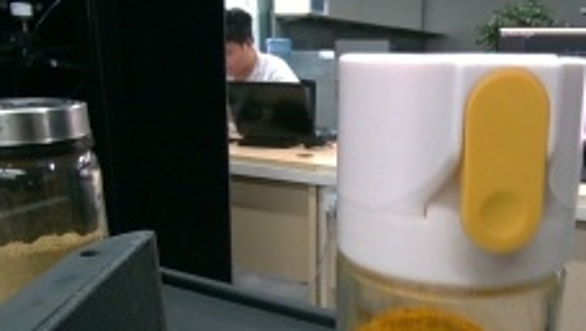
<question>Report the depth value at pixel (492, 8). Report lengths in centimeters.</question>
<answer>564.8 centimeters.</answer>
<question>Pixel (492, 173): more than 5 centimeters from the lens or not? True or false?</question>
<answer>True.</answer>
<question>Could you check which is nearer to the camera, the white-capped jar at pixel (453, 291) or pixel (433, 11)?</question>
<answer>The white-capped jar at pixel (453, 291).</answer>
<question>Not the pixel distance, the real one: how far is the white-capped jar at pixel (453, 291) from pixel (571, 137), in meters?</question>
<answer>0.042 meters.</answer>
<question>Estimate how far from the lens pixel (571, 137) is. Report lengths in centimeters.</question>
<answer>11.5 centimeters.</answer>
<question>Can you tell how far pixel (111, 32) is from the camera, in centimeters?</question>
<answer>145.8 centimeters.</answer>
